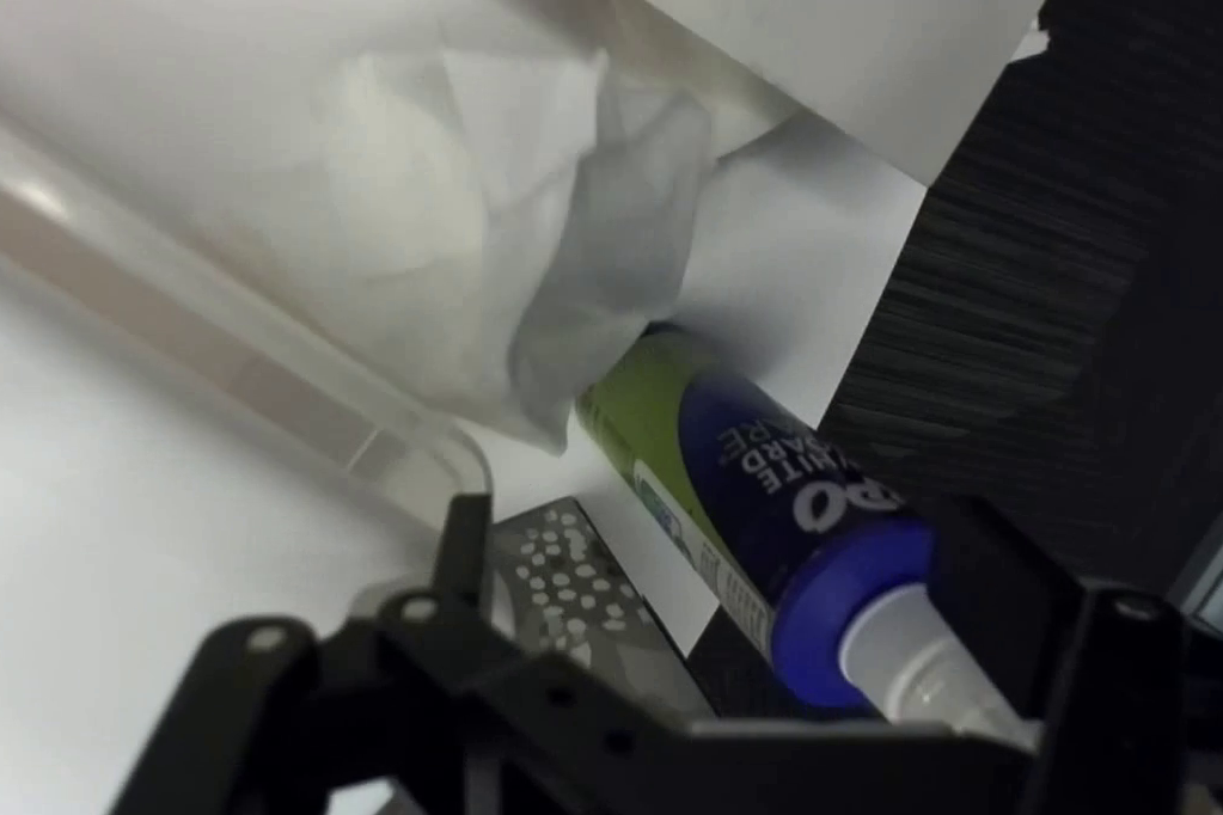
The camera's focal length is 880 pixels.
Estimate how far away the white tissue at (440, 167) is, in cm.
25.5
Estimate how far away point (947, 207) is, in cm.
126.1
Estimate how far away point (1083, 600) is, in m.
0.125
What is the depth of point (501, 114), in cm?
22.0
